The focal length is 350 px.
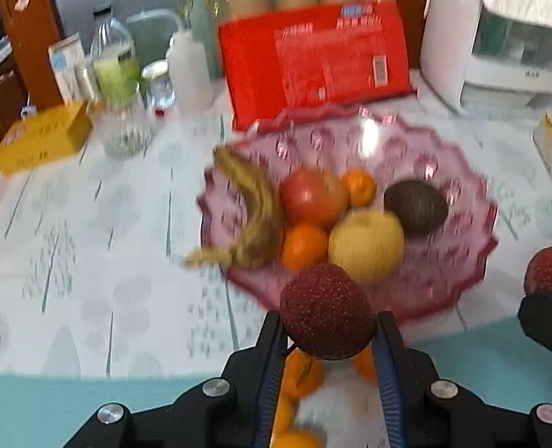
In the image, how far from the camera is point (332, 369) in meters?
0.276

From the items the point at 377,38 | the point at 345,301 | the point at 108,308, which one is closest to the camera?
the point at 345,301

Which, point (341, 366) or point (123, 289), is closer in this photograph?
point (341, 366)

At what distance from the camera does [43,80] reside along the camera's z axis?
55.8 centimetres

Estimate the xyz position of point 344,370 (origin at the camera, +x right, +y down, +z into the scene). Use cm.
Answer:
(5.5, 12.3, 27.4)

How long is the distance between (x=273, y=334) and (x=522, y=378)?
28.4 centimetres

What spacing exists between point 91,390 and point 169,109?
0.442 meters

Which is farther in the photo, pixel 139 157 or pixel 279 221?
pixel 139 157

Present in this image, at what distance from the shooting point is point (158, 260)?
0.362 m

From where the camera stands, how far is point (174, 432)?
0.209 ft

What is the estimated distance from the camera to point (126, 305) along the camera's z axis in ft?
1.080

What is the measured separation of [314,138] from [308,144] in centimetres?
1.0

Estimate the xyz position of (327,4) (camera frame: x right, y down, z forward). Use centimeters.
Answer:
(6.0, -29.5, 40.5)

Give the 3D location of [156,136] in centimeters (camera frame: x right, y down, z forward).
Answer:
(-18.5, -13.3, 50.8)

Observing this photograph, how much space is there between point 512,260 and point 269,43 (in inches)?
15.42

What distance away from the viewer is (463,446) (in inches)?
2.08

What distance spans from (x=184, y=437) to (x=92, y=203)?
437 millimetres

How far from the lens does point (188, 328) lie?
0.310 meters

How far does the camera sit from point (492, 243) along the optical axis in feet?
0.842

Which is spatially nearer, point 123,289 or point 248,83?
point 123,289

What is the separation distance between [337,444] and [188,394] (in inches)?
8.51

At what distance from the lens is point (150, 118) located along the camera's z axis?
54.3cm

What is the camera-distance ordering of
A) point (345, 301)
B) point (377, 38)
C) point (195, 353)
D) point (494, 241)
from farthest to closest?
point (377, 38), point (195, 353), point (494, 241), point (345, 301)
